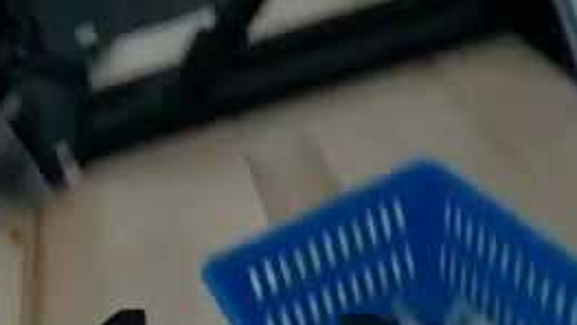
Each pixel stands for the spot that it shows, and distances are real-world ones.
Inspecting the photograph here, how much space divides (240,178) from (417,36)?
0.541ft

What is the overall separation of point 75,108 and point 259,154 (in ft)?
0.468

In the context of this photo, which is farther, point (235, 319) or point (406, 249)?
point (406, 249)

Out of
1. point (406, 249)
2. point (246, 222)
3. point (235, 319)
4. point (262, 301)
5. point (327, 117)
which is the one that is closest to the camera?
point (235, 319)

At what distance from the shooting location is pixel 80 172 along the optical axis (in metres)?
0.468

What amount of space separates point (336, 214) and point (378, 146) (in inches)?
5.11

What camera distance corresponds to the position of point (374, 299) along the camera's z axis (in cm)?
32.4

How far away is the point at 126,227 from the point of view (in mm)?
412

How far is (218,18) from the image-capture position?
471mm

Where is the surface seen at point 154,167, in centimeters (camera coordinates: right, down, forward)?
(-8.8, 0.4, 45.7)

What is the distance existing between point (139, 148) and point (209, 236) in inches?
4.63

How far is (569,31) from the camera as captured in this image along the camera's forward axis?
434 millimetres

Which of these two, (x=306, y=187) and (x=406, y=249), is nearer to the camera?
(x=406, y=249)

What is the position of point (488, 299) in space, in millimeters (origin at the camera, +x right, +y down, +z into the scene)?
(81, 57, 302)

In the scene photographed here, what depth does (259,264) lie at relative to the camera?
0.295 m

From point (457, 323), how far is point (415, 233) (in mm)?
44

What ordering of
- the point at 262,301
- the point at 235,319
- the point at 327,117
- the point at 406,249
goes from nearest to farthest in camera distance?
the point at 235,319
the point at 262,301
the point at 406,249
the point at 327,117

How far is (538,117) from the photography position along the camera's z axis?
424 millimetres

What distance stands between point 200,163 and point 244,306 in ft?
0.589

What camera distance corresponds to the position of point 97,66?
1.912 ft

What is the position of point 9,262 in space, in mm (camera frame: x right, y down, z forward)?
(-167, 59, 405)

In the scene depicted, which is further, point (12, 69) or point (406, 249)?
point (12, 69)

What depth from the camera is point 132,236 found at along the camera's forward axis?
40.5 cm
